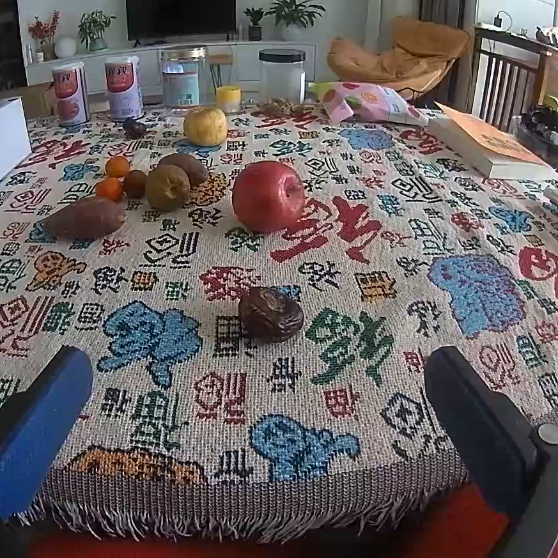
Input: Which way, right or left in the image, would the dark wrinkled fruit located at <269, 314> be shoved if the book were pushed straight into it?
Output: left
Input: If you're looking at the book in the image and want to look at the dark wrinkled fruit located at <269, 314> next, which way do you shift your gaze, left or right?
Output: left
Input: Does a band rising from the image's bottom edge touch the red apple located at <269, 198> before it touches the dark wrinkled fruit located at <269, 314>?
Output: no
